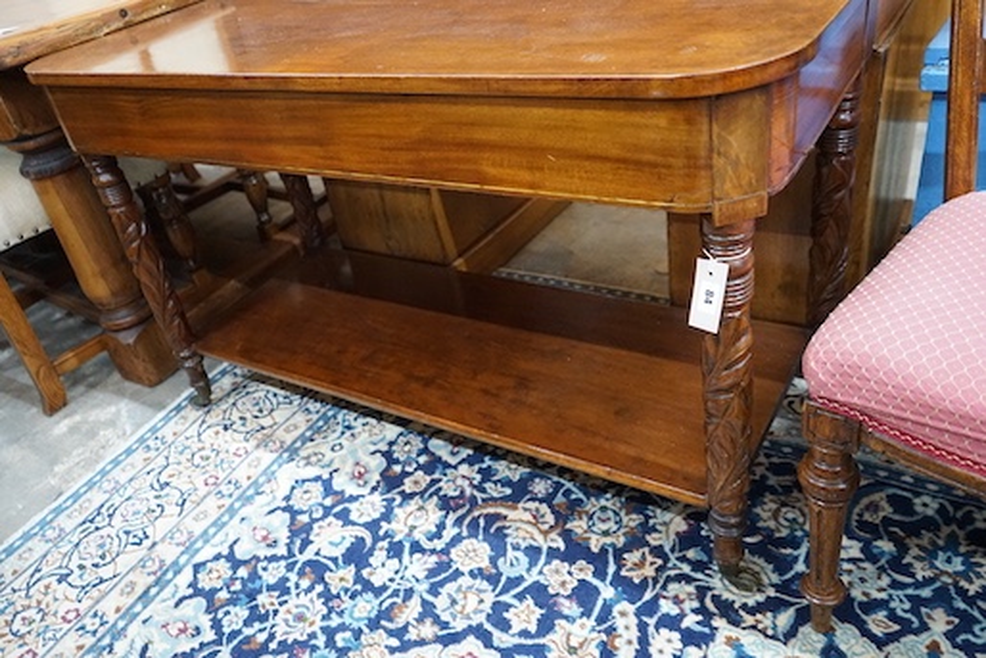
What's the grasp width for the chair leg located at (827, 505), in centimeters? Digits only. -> 4.9
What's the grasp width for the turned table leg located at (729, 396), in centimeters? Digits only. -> 5.6
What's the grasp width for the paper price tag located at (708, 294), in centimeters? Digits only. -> 3.9
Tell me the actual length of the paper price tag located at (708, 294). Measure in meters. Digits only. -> 0.090
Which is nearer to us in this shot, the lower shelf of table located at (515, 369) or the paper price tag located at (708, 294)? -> paper price tag
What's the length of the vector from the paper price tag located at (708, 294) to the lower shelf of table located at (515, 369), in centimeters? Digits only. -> 60.2
